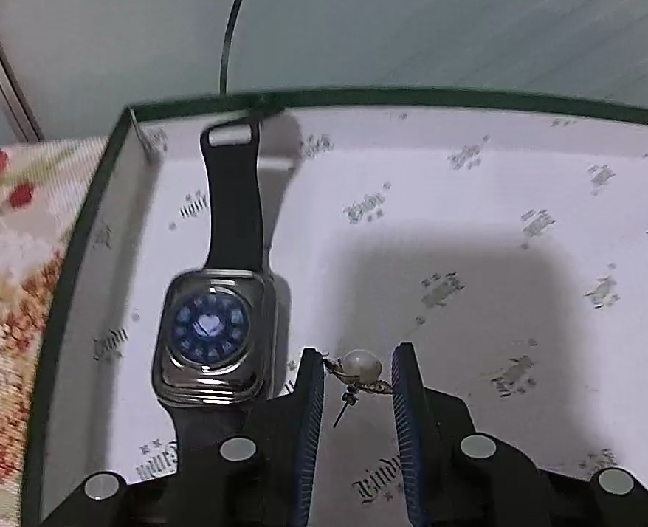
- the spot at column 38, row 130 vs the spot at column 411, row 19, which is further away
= spot at column 38, row 130
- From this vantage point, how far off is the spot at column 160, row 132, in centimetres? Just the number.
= 19.3
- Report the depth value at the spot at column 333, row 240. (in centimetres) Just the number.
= 18.1
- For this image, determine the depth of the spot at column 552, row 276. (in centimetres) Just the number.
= 17.0
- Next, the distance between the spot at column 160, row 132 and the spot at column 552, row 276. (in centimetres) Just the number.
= 18.4
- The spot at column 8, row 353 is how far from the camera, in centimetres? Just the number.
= 15.4
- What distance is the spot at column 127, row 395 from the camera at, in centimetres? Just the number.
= 14.6
